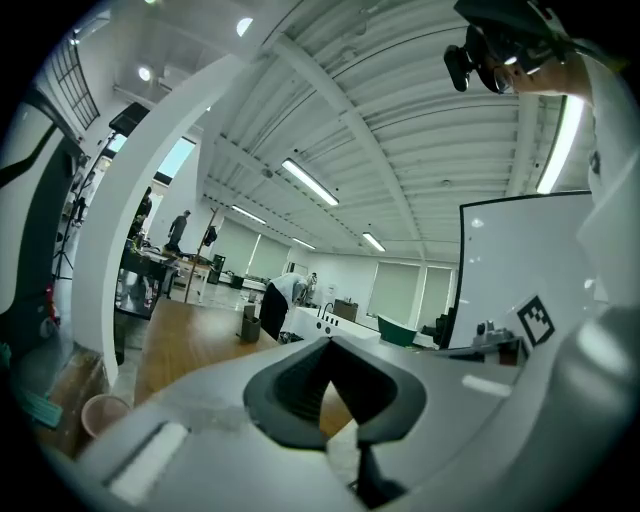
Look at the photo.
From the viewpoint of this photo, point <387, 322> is 3.8 metres away.
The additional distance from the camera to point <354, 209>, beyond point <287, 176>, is 0.5 metres.
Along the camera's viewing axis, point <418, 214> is 2.5 metres out.
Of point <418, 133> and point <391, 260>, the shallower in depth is point <418, 133>.
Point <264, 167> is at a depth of 2.4 metres.
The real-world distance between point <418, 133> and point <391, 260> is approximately 3.7 metres.
